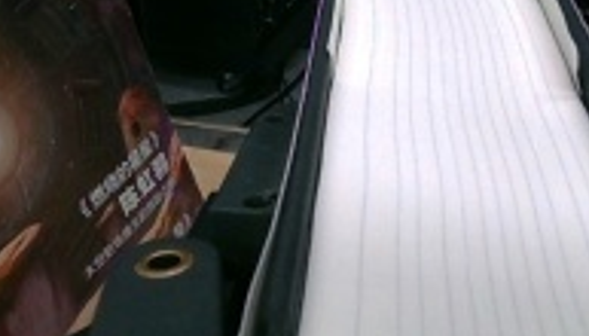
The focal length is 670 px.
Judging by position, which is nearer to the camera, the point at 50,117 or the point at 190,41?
the point at 50,117

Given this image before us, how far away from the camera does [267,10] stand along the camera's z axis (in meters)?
1.585

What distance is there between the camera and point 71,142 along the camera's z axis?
19.1 centimetres

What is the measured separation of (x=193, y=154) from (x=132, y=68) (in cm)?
21.7

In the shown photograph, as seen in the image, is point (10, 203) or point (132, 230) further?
point (132, 230)

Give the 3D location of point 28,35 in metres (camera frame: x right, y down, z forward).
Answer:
(-0.066, -0.034, 0.176)

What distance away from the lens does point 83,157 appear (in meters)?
0.195

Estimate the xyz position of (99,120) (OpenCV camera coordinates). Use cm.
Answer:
(-5.5, -1.4, 20.0)

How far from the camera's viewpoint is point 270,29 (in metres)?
1.616

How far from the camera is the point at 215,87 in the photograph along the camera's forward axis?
61.25 inches

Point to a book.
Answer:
(459, 193)

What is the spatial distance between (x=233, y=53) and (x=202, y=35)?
0.262 ft

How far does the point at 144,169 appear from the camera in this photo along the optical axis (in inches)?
8.61

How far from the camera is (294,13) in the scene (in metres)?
1.690

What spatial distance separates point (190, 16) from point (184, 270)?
54.51 inches

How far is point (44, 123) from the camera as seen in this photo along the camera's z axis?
7.18 inches
